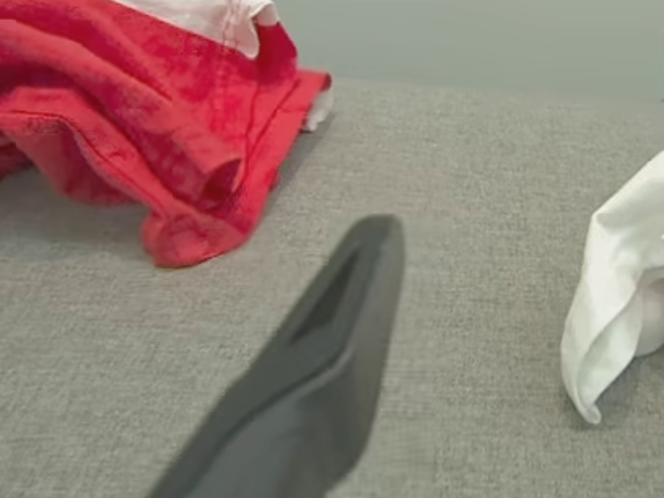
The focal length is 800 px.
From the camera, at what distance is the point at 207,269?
0.993 ft

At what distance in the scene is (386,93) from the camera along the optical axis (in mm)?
427

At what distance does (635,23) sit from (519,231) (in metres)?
0.458

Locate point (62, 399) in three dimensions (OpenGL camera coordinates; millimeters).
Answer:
(-76, -43, -260)

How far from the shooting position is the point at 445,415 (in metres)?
0.240

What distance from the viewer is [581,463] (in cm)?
22.1

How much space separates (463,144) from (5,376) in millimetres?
206

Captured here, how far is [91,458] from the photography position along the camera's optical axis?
0.243 meters

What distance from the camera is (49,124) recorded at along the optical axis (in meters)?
0.283

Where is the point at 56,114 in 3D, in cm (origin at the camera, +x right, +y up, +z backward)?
(-8.7, 4.5, -28.3)

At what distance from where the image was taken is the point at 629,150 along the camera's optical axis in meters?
0.361

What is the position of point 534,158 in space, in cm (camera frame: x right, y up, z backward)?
(9.3, 4.2, -35.7)

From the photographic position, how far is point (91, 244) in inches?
12.59

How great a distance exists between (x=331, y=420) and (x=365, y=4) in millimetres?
674

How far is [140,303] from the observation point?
29.0cm

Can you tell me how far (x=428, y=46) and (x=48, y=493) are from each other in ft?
1.881

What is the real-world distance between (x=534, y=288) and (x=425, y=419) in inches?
2.76
